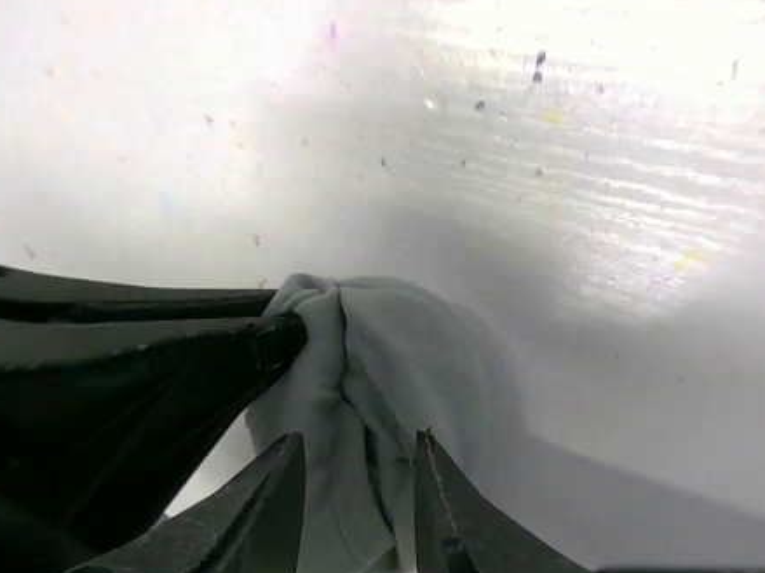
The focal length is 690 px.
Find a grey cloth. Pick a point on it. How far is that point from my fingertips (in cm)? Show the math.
Where the fingertips would meet: pixel (357, 454), depth ~ 14.9 cm
Grey cloth: pixel (389, 368), depth ~ 17.3 cm
Ahead = object depth - fingertip depth = 17.3 - 14.9 = 2.4 cm
Right of the fingertips ~ 0.7 cm
Down from the fingertips ~ -1.9 cm
Total distance = sqrt(ahead**2 + right**2 + down**2) = sqrt(2.4**2 + 0.7**2 + (-1.9)**2) = 3.1 cm
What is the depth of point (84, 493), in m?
0.16
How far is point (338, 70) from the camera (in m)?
0.18
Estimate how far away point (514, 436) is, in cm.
16.6
